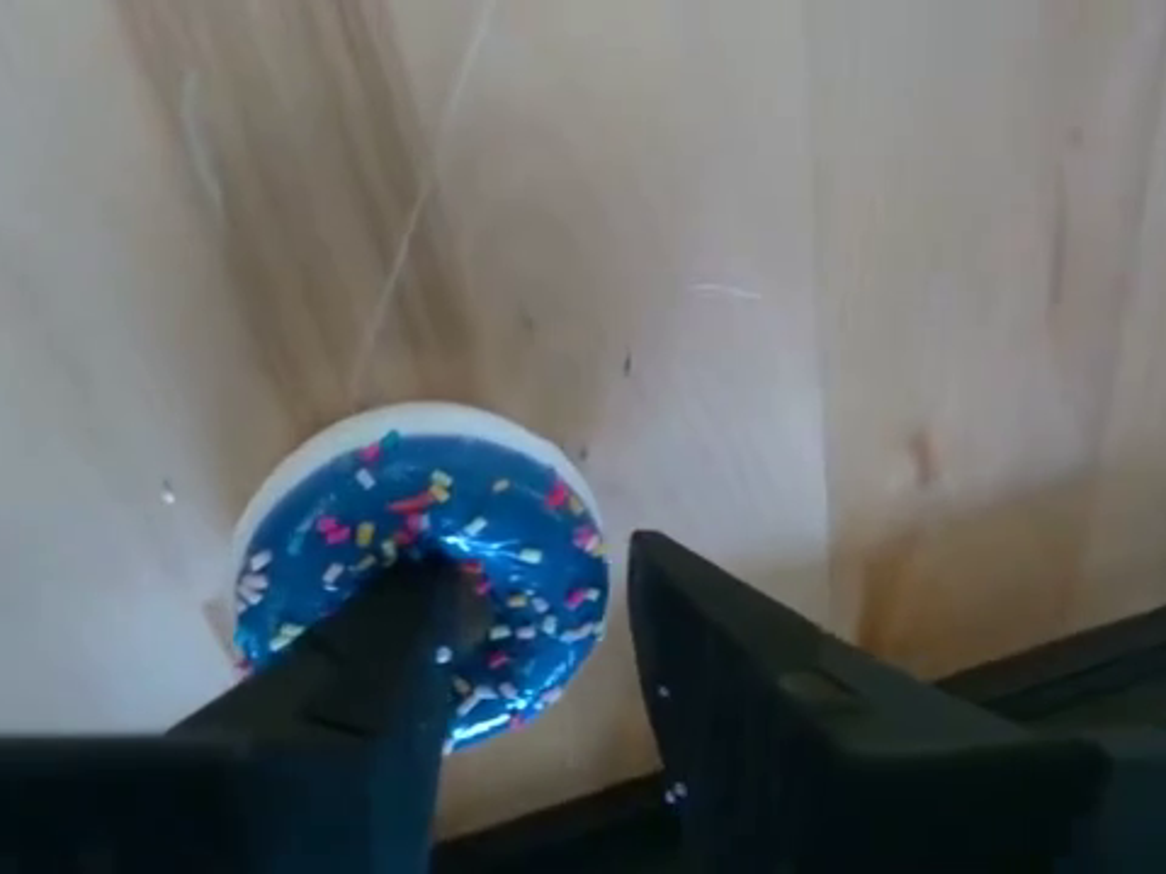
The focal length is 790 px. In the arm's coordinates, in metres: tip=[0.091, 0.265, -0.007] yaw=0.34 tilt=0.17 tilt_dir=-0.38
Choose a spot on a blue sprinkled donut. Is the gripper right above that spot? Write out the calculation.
Blue sprinkled donut: at (511, 525)
Spot straight below the gripper: (543, 522)
Error right in the picture ~ -0.007 m
Error up in the picture ~ 0.007 m
Picture right, in the arm's axes = (cos(yaw), sin(yaw)) = (cos(0.34), sin(0.34)) = (0.943, 0.333)
Picture up, in the arm's axes = (-sin(yaw), cos(yaw)) = (-0.333, 0.943)
Move = error right * picture right + error up * picture up = -0.007 * (0.943, 0.333) + 0.007 * (-0.333, 0.943) = (-0.009, 0.004) m
New position = tip + move = (0.091, 0.265) + (-0.009, 0.004) = (0.082, 0.269) m
Distance to move = sqrt((-0.009)**2 + 0.004**2) = 0.010 m
Lined up (within 0.02 m)? 0.010 < 0.02, so yes
